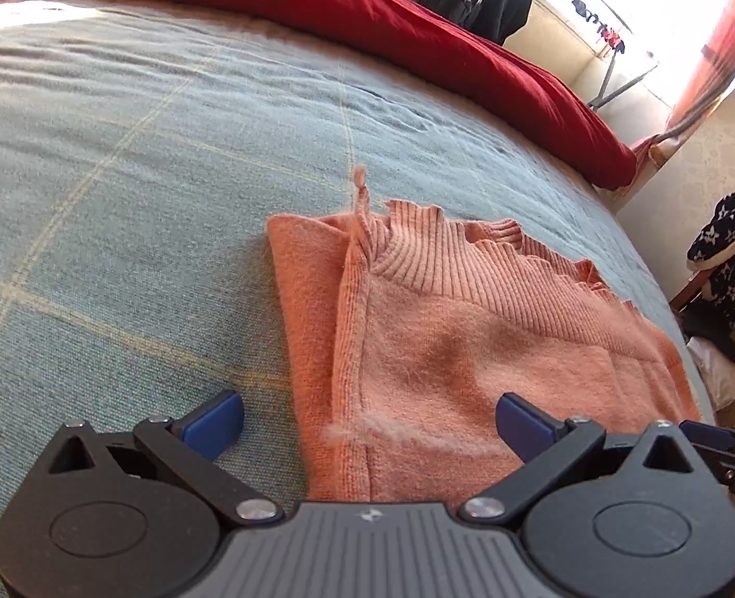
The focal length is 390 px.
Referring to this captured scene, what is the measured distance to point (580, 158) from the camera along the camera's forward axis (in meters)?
0.779

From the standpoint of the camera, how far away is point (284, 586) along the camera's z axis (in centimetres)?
4.2

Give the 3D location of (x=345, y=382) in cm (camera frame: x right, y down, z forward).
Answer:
(-0.8, 2.9, 13.5)

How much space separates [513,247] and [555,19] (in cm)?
255.5

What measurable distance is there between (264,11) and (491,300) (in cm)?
55.7

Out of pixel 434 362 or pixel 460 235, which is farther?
pixel 460 235

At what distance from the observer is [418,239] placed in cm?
23.0

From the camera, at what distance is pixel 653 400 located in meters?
0.264

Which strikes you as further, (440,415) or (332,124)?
(332,124)

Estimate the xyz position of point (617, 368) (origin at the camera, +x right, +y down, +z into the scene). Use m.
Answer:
(0.196, 0.054, 0.257)

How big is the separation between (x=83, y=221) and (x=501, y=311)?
0.230 m

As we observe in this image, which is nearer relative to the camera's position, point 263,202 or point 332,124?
point 263,202

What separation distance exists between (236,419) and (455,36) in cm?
71.5

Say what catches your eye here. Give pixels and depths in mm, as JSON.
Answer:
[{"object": "sweater", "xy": [479, 348], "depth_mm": 189}]

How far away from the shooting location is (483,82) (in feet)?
2.027

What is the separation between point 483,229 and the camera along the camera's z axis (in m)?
0.291

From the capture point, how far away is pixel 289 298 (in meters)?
0.165

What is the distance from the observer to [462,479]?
13.9 centimetres
